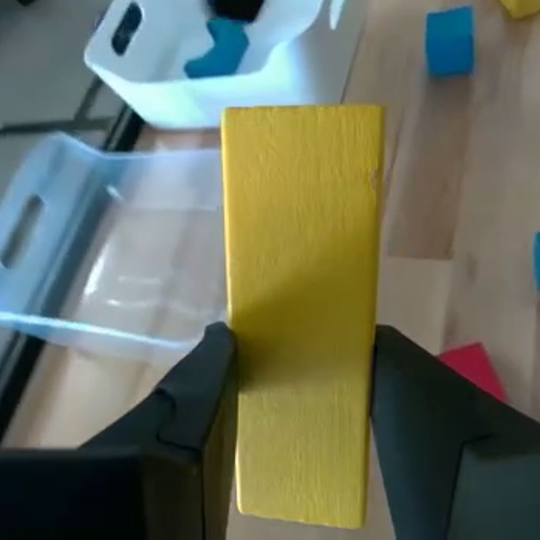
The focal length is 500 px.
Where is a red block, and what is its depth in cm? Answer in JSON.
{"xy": [475, 364], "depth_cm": 24.3}
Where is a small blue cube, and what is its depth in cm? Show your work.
Location: (451, 22)
Endpoints: (426, 41), (474, 41)
Apparent size = 474 - 426 = 48 px
Physical size ~ 3.1 cm
Distance from the camera = focal length * physical size / apparent size = 500 * 3.1 / 48 = 32.3 cm
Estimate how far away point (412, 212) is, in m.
0.312
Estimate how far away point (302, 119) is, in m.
0.093
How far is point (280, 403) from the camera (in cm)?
10.4
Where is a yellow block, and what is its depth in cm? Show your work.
Location: (304, 163)
Endpoints: (229, 319), (375, 315)
Apparent size = sqrt((375 - 229)**2 + (319 - 315)**2) = 146 px
Physical size ~ 2.9 cm
Distance from the camera = focal length * physical size / apparent size = 500 * 2.9 / 146 = 9.9 cm
